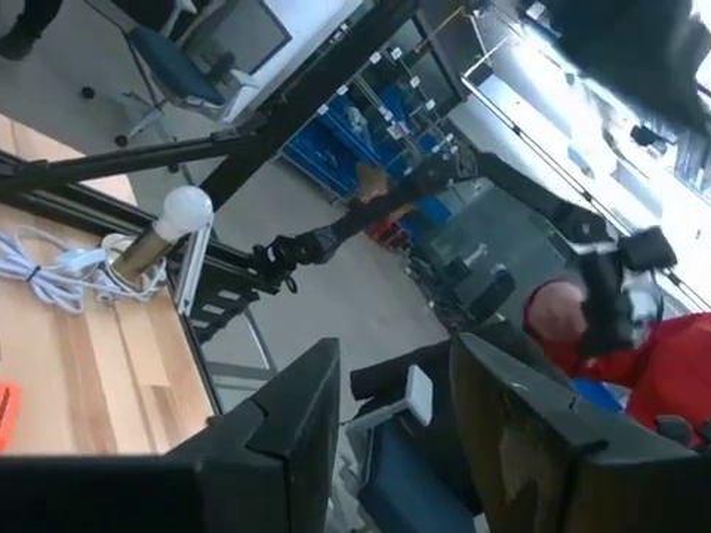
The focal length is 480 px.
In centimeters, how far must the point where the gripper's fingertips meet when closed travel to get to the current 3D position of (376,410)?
158.8

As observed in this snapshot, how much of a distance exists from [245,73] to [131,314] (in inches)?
105.32

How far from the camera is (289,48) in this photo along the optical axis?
308.9 cm

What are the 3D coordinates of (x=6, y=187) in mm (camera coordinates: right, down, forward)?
(-386, -88, 528)

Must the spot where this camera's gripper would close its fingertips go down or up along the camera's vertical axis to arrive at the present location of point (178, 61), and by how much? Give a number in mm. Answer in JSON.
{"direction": "up", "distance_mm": 1239}

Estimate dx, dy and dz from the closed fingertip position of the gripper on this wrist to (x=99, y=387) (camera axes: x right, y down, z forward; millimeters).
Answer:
(-264, 100, 364)

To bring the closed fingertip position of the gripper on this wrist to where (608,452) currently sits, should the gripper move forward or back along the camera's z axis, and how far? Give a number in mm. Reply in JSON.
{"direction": "back", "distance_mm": 53}

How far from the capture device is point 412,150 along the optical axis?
5.342 m

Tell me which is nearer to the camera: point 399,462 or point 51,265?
point 51,265

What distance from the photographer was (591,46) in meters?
0.227

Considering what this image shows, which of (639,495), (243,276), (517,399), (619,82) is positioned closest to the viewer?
(639,495)

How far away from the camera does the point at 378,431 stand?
5.238 ft

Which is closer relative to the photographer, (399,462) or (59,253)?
(59,253)

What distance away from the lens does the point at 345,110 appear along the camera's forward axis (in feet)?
16.097

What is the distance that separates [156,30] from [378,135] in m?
2.602

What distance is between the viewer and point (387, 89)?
16.631 ft

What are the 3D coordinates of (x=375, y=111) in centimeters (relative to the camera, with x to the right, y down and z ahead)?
(21.1, -162.2, 504.1)

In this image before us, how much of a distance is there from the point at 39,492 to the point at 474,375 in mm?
70

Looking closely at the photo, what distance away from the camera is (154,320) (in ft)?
1.999

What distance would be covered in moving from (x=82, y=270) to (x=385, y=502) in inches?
46.46

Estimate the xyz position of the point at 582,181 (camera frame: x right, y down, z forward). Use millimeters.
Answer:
(2222, -832, 4662)

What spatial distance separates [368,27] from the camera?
59.2 cm

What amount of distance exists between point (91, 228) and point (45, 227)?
0.060 metres

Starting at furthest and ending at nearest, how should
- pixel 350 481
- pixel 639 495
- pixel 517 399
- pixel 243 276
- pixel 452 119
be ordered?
pixel 452 119
pixel 350 481
pixel 243 276
pixel 517 399
pixel 639 495

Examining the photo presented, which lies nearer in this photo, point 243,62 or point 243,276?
point 243,276

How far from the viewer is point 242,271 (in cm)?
85.4

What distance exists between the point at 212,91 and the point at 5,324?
2.758m
